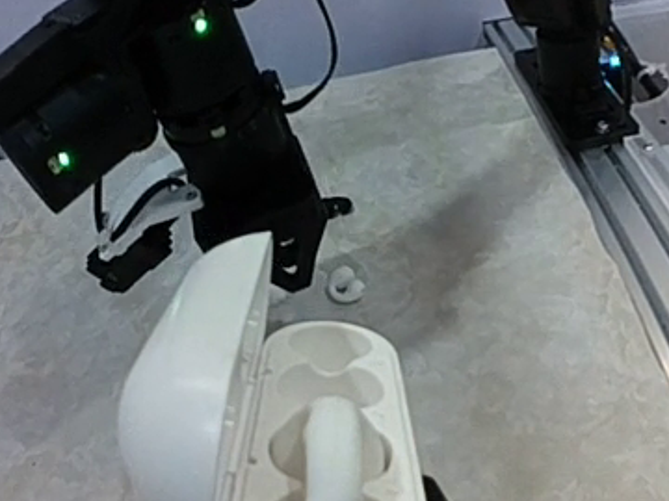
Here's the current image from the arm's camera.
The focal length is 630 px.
**Question:** Hey, which is nearer the camera, the spot at pixel column 342, row 240 or the spot at pixel column 450, row 396?
**Answer:** The spot at pixel column 450, row 396.

**Question:** Is the spot at pixel column 25, row 275 more in the foreground than the spot at pixel column 62, row 136? (Y/N)
**Answer:** N.

**Question:** I want to know how far the spot at pixel column 82, row 240 is from the camera. Answer in m.
**Answer:** Approximately 0.586 m.

**Question:** The spot at pixel column 450, row 396 from the spot at pixel column 25, row 275, distance in m?
**Answer:** Approximately 0.421 m.

